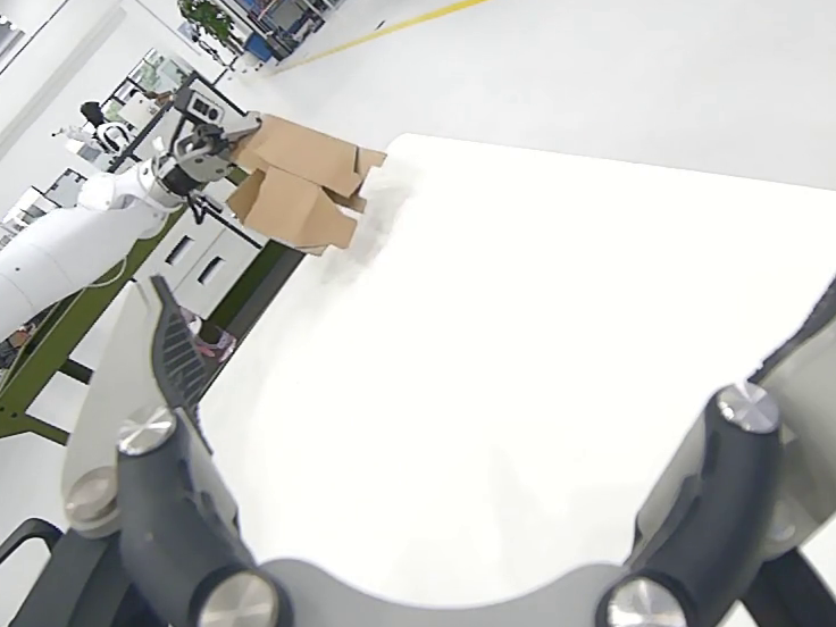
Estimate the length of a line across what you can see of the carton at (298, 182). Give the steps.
Actual size: about 14.6 cm
Edge pixels: (276, 239), (318, 132)
Size in the image = sqrt((318 - 276)^2 + (239 - 132)^2) = 115 px
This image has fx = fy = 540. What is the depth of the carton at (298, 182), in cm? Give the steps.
Distance from the camera = focal length * actual size / size in the image = 540 * 14.6 / 115 = 68.6 cm
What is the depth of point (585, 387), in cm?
34.6
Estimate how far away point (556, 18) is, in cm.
228.4
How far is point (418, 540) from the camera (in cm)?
36.4
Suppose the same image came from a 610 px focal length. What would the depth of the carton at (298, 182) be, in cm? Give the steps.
Distance from the camera = focal length * actual size / size in the image = 610 * 14.6 / 115 = 77.4 cm
